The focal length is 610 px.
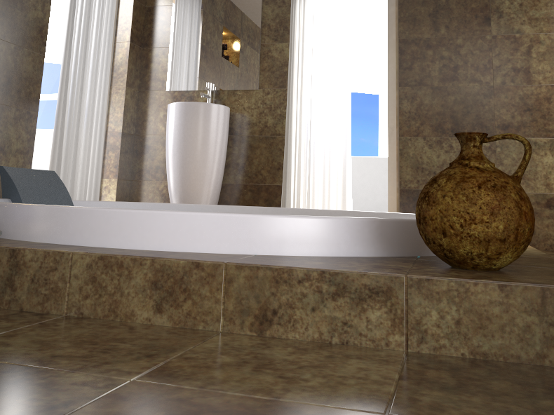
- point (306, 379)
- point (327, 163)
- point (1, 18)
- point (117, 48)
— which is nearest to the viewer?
point (306, 379)

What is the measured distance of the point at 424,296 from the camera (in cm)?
110

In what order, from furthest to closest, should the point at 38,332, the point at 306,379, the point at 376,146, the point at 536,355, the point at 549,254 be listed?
1. the point at 376,146
2. the point at 549,254
3. the point at 38,332
4. the point at 536,355
5. the point at 306,379

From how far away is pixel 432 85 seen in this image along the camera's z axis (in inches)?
165

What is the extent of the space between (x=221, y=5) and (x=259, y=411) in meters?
4.26

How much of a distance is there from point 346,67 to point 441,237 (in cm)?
328

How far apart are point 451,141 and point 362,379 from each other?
11.4 feet

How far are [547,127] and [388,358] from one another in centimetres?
344

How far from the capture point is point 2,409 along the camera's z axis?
0.74 meters

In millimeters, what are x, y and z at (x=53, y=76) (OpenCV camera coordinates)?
(-1770, -1023, 4678)

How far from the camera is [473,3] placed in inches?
161

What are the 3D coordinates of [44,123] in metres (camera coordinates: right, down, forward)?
(-1.81, -0.64, 4.69)

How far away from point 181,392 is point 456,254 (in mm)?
612

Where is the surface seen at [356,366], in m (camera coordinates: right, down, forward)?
(0.12, 0.23, 0.99)

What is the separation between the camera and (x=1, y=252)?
133 centimetres

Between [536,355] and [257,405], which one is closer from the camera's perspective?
[257,405]

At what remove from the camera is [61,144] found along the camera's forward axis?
12.5 feet

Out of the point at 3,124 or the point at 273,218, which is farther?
the point at 3,124

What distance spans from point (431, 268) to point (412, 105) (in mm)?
3165

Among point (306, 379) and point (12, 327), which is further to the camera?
point (12, 327)

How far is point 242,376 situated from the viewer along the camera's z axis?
91 centimetres

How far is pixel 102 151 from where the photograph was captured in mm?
4270

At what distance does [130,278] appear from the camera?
4.09ft
